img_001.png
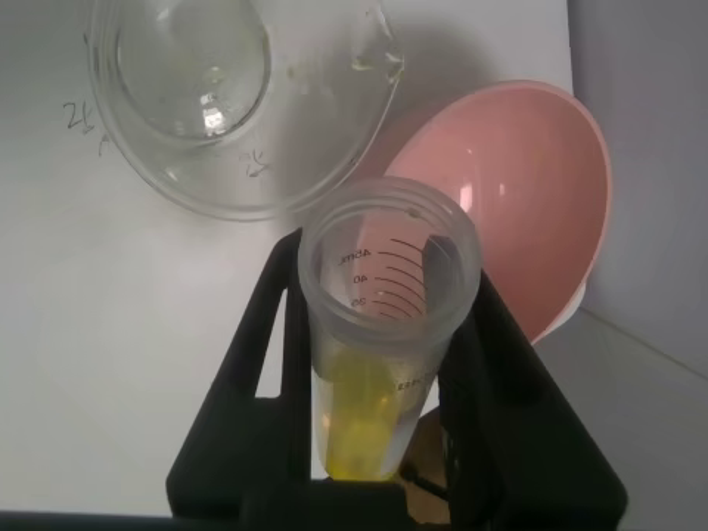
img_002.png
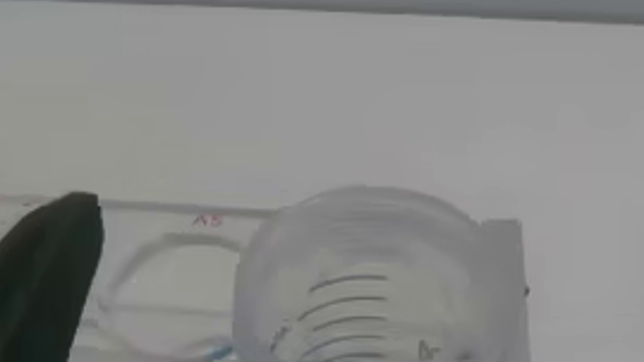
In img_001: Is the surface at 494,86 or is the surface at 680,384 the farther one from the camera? surface at 680,384
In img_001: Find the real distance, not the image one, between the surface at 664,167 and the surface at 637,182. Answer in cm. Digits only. 2
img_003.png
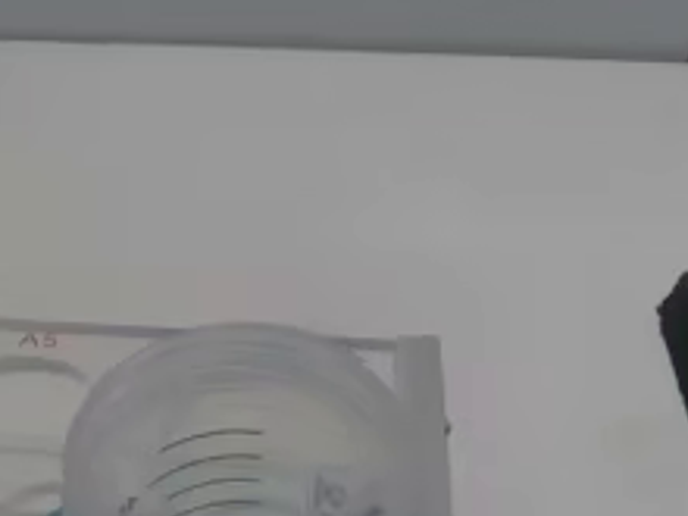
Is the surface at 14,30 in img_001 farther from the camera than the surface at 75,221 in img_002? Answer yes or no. Yes
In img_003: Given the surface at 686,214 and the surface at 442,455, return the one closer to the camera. surface at 442,455
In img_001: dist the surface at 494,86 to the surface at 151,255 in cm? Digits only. 18
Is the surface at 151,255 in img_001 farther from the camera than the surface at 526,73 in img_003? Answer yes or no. No
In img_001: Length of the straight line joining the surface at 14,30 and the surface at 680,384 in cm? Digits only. 45
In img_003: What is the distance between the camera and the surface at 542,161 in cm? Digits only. 31
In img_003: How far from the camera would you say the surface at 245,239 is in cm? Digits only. 28
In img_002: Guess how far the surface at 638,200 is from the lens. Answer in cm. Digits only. 26
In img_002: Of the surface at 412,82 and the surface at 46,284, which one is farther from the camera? surface at 412,82
